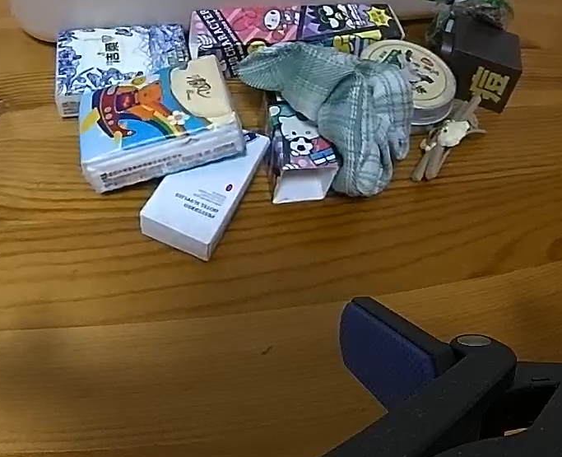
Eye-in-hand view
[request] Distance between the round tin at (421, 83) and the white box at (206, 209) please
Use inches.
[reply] About 5.2 in.
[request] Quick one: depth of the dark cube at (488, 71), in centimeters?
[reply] The camera is 30.6 cm from the dark cube at (488, 71).
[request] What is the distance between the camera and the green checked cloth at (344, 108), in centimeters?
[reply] Roughly 24.3 cm.
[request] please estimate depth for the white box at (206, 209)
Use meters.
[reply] It's 0.242 m away.
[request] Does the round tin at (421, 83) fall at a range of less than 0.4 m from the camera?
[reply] yes
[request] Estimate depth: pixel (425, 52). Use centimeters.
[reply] Estimated at 31.2 cm.
